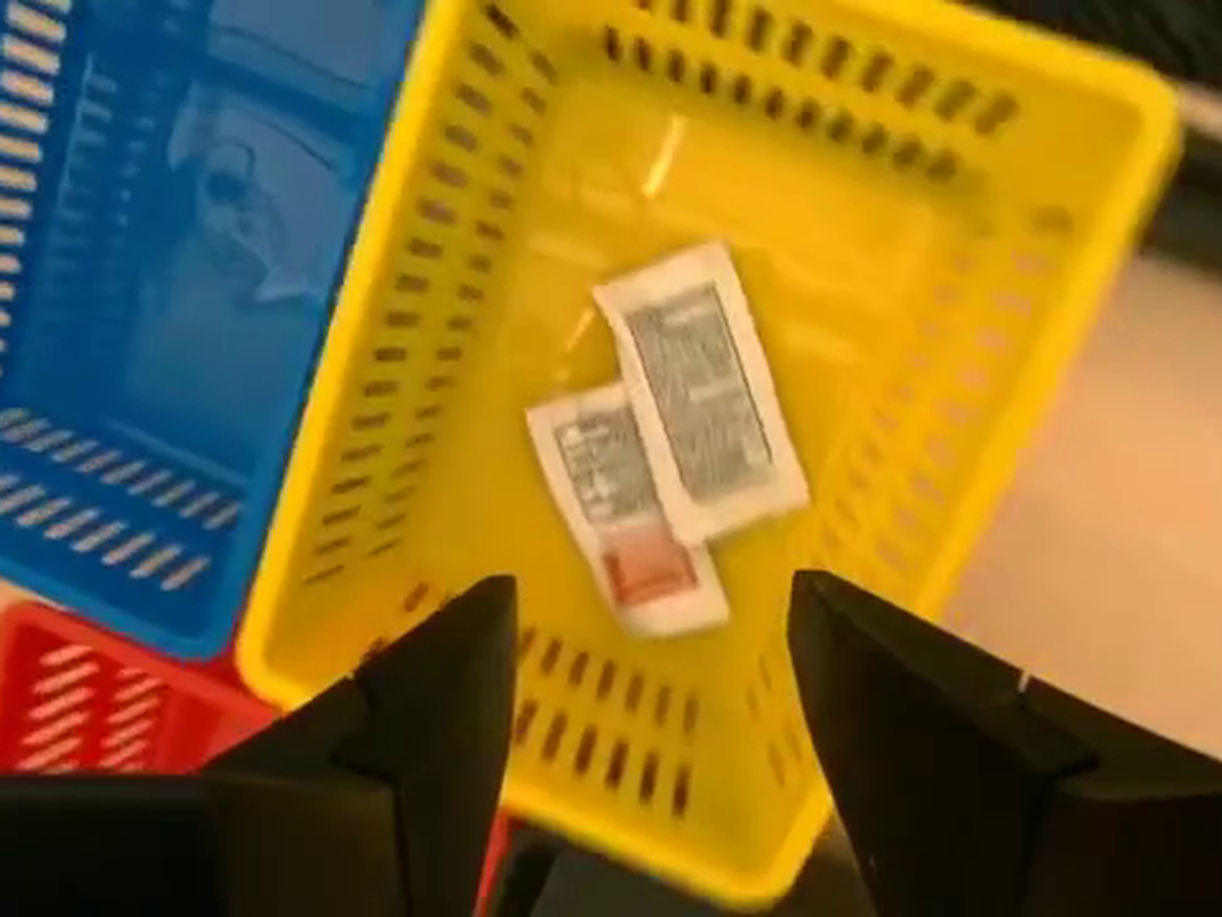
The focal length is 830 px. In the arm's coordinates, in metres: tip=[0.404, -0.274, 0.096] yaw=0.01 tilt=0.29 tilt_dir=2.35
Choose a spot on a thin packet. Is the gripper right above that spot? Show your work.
Thin packet: pixel (729, 480)
Spot straight below the gripper: (686, 498)
Gap right in the image: about 0.009 m
Gap up in the image: about 0.003 m
Image right, in the arm's axes = (cos(yaw), sin(yaw)) = (cos(0.01), sin(0.01)) = (1.000, 0.010)
Image up, in the arm's axes = (-sin(yaw), cos(yaw)) = (-0.010, 1.000)
Move = gap right * image right + gap up * image up = 0.009 * (1.000, 0.010) + 0.003 * (-0.010, 1.000) = (0.009, 0.003) m
Target = tip + move = (0.404, -0.274) + (0.009, 0.003) = (0.413, -0.271) m
Length of the move = sqrt(0.009^2 + 0.003^2) = 0.009 m
Lined up (within 0.02 m)? 0.009 < 0.02, so yes
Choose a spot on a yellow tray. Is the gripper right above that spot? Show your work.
Yellow tray: pixel (915, 154)
Spot straight below the gripper: (686, 498)
Gap right in the image: about 0.043 m
Gap up in the image: about 0.070 m
Image right, in the arm's axes = (cos(yaw), sin(yaw)) = (cos(0.01), sin(0.01)) = (1.000, 0.010)
Image up, in the arm's axes = (-sin(yaw), cos(yaw)) = (-0.010, 1.000)
Move = gap right * image right + gap up * image up = 0.043 * (1.000, 0.010) + 0.070 * (-0.010, 1.000) = (0.042, 0.070) m
Target = tip + move = (0.404, -0.274) + (0.042, 0.070) = (0.446, -0.204) m
Length of the move = sqrt(0.042^2 + 0.070^2) = 0.082 m
Lined up (within 0.02 m)? 0.082 >= 0.02, so no
